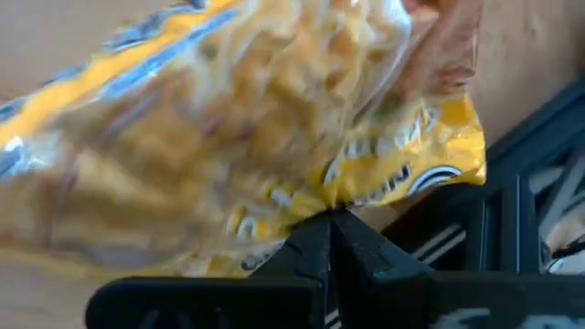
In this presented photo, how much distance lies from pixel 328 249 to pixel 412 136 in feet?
0.131

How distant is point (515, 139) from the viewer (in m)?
0.140

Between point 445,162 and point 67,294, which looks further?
point 67,294

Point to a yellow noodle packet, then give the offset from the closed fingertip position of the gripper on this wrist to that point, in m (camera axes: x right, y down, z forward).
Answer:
(228, 138), offset (-0.025, -0.024, -0.049)

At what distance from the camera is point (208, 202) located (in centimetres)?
6.9

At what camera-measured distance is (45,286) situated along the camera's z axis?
0.377 ft

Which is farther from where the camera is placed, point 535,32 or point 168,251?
point 535,32

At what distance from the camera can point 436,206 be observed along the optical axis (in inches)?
5.41

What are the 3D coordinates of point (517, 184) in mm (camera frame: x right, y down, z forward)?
(99, 8, 133)

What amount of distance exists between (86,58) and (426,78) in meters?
0.089

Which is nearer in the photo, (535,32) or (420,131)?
(420,131)

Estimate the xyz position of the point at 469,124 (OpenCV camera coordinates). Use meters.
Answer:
(0.054, -0.013, 0.094)

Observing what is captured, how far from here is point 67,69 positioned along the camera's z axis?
0.248ft

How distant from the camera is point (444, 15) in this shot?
7.1 centimetres

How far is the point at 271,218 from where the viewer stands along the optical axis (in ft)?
0.273

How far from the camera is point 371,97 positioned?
0.072 metres

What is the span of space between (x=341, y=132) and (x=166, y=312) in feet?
0.171
